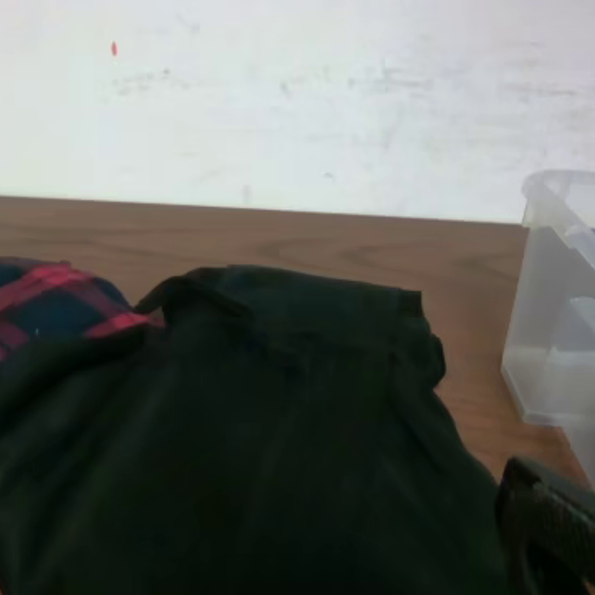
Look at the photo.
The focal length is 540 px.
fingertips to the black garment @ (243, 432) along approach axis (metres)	0.14
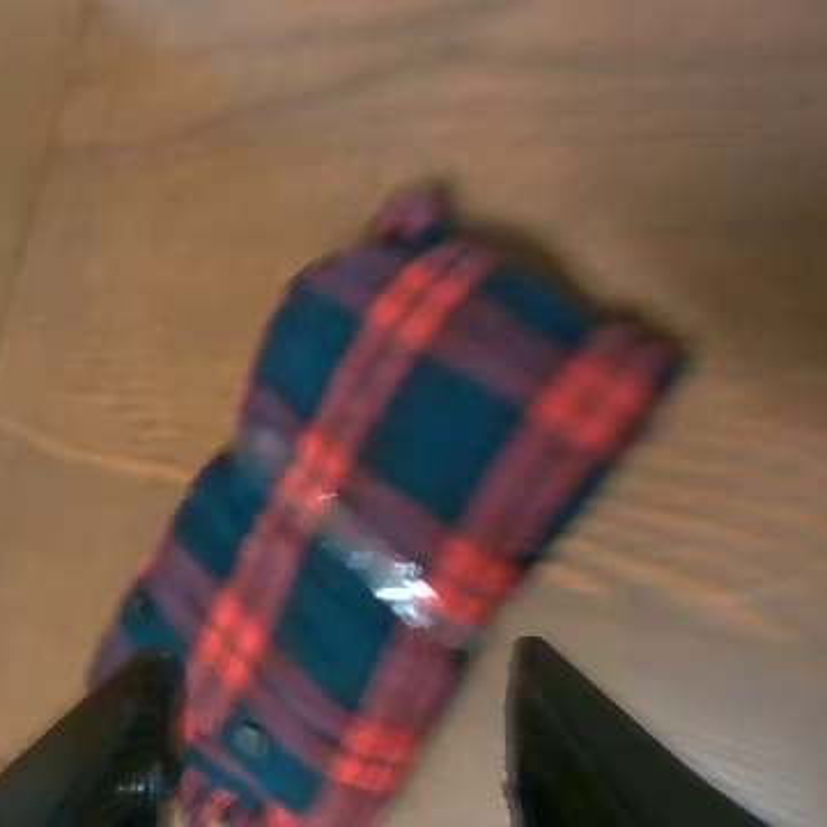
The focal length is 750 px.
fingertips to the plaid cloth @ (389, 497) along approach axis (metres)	0.17
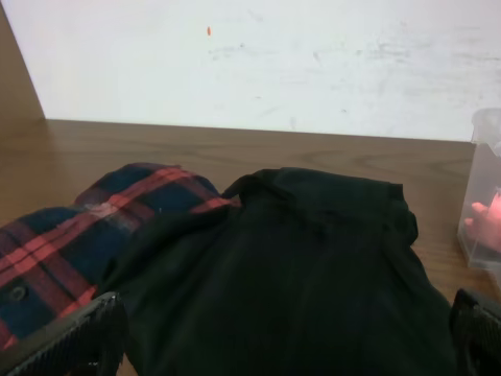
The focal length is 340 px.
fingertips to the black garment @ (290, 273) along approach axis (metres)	0.14
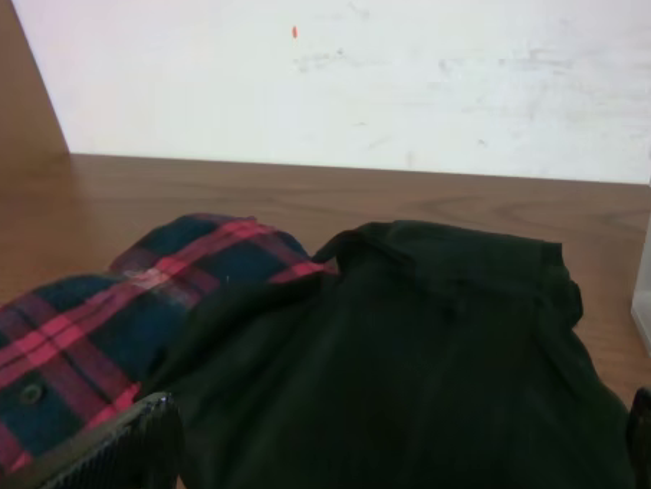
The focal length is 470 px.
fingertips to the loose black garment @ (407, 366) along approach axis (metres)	0.14
